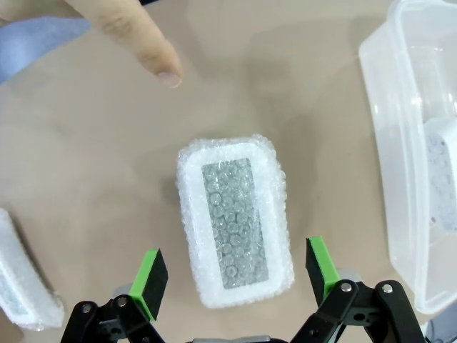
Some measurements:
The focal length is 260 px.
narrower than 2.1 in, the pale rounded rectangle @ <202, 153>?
No
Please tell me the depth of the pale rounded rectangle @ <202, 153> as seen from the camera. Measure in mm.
204 mm
